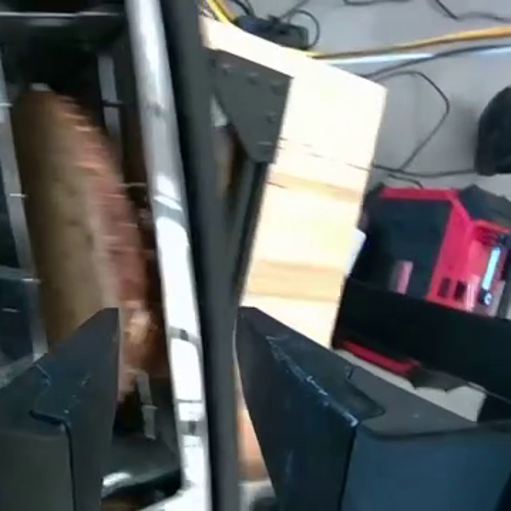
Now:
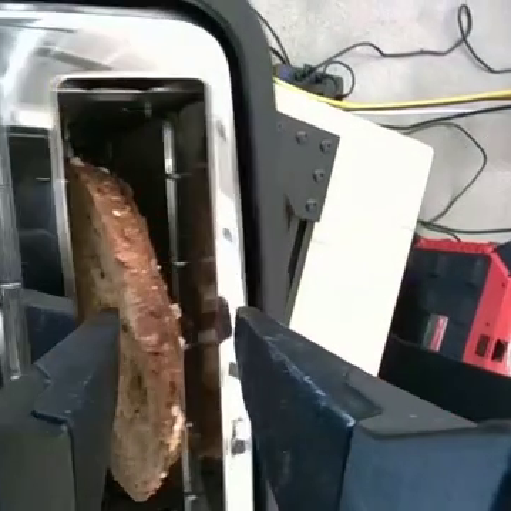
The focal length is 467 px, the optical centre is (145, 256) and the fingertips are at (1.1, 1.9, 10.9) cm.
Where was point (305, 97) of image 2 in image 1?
[261, 41]
